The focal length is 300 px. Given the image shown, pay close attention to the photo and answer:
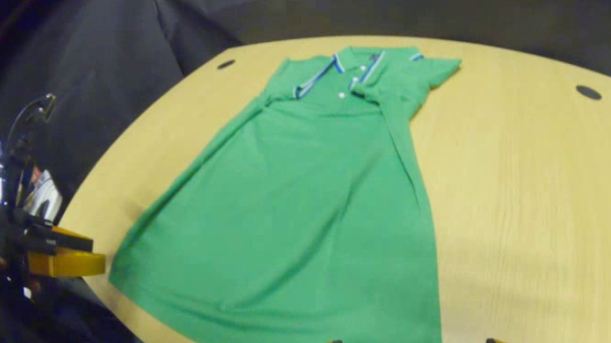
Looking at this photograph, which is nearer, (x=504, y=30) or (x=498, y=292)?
(x=498, y=292)

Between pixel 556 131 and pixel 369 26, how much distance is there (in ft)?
1.702

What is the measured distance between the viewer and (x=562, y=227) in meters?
0.190

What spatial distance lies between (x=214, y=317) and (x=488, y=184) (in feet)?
0.993

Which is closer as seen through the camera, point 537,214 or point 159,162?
point 537,214

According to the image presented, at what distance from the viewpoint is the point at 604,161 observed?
8.79 inches

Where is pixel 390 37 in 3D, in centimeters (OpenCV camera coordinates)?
(16.9, -37.6, 62.7)

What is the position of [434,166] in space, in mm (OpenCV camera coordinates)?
(132, -8, 287)

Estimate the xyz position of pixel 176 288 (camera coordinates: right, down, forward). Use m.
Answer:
(-0.144, 0.122, 0.263)

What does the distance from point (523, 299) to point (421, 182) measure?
156 mm

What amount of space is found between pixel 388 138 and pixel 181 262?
0.910ft

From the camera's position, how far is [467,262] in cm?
20.1

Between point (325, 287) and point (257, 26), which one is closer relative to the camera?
point (325, 287)

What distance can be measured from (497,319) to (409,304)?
0.072 m

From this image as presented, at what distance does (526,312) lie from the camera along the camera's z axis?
152 millimetres

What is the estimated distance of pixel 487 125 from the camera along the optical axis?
31.5cm

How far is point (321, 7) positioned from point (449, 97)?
1.542 ft

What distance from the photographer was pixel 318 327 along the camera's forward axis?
0.200m

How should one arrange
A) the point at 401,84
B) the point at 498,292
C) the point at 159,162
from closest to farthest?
the point at 498,292 < the point at 401,84 < the point at 159,162

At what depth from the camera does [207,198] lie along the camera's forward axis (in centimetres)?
34.1

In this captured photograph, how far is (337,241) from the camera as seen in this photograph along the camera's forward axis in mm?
250

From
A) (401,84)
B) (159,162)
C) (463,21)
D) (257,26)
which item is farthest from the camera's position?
(257,26)

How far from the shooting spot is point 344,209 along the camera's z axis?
0.892ft
